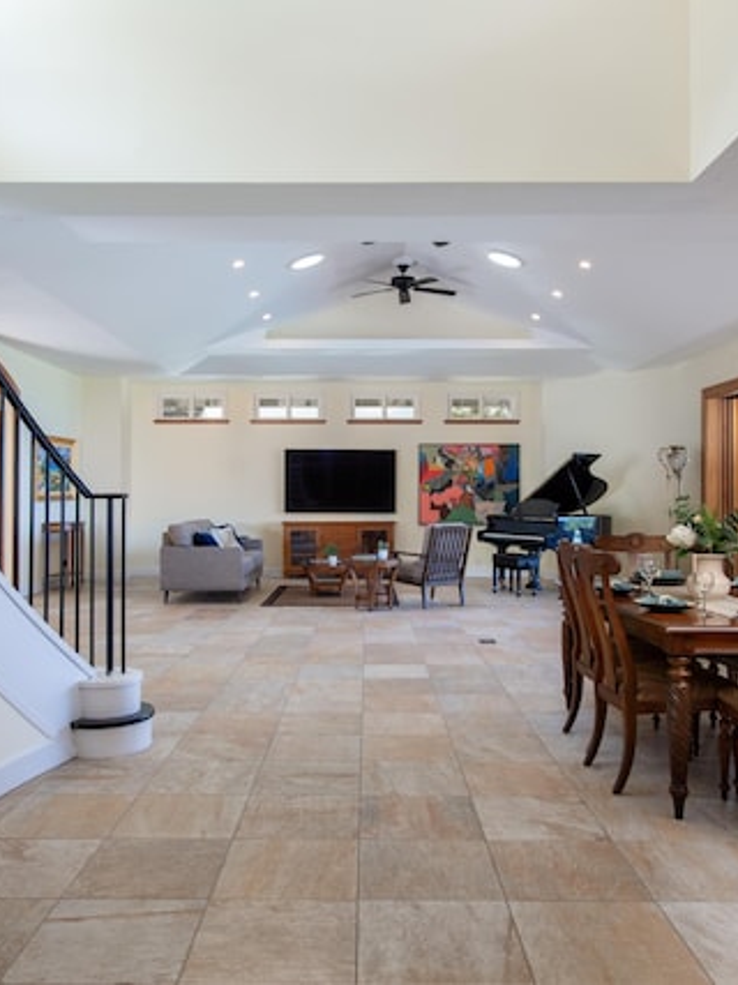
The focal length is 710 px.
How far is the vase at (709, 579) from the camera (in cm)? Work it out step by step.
Edges: (709, 552), (709, 599)
True size ≈ 23.0 cm
Apparent size = 599 - 552 = 47 px
Depth = focal length * true size / apparent size = 710 * 23.0 / 47 = 347.4 cm
